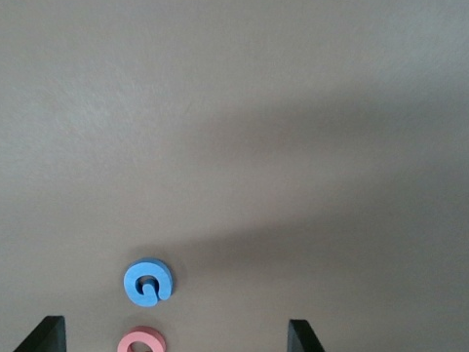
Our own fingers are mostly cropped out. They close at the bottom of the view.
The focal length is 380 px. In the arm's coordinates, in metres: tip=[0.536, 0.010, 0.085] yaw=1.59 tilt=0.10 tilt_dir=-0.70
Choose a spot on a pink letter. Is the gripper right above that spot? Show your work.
Pink letter: at (142, 351)
Where the gripper would land: (194, 264)
Offset right in the image ≈ -0.038 m
Offset up in the image ≈ -0.065 m
Image right, in the arm's axes = (cos(yaw), sin(yaw)) = (cos(1.59), sin(1.59)) = (-0.019, 1.000)
Image up, in the arm's axes = (-sin(yaw), cos(yaw)) = (-1.000, -0.019)
Move = offset right × image right + offset up × image up = -0.038 × (-0.019, 1.000) + (-0.065) × (-1.000, -0.019) = (0.066, -0.037) m
New position = tip + move = (0.536, 0.010) + (0.066, -0.037) = (0.602, -0.027) m
Distance to move = √(0.066² + (-0.037)²) = 0.076 m
Lined up (within 0.02 m)? 0.076 ≥ 0.02, so no
